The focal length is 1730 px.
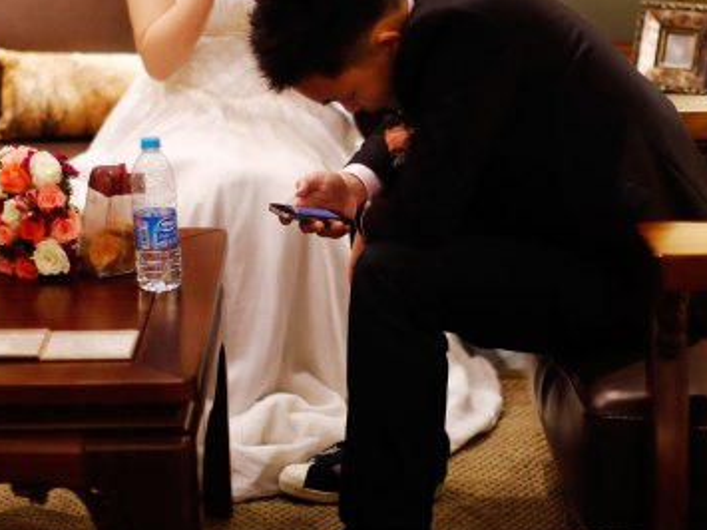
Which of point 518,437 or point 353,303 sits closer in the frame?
point 353,303

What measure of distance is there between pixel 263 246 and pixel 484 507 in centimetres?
62

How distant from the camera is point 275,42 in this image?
7.53 ft

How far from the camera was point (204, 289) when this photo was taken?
8.11 ft

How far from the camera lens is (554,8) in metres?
2.44

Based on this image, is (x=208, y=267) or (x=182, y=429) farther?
(x=208, y=267)

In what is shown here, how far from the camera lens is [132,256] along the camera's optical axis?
8.42 ft

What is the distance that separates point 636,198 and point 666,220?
2.6 inches

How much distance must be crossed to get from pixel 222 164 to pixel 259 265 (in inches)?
7.8

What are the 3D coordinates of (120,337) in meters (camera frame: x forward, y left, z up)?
(2.26, 0.31, -0.10)

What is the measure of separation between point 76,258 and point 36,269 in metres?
0.06

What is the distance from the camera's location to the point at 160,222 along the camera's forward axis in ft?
8.02

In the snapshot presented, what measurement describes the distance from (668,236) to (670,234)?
0.04 feet

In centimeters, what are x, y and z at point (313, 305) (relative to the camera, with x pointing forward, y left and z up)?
(316, 7, -7)

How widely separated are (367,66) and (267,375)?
928mm

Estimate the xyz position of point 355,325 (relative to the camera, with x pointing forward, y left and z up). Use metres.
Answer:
(2.47, 0.00, -0.09)

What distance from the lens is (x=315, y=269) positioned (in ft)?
10.3

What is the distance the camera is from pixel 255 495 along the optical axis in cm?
292

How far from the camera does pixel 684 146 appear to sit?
2513mm

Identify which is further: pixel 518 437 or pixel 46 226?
pixel 518 437

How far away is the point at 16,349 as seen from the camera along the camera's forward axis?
87.4 inches

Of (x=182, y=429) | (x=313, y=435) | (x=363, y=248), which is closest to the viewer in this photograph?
(x=182, y=429)

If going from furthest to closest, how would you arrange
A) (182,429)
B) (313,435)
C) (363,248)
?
(313,435), (363,248), (182,429)
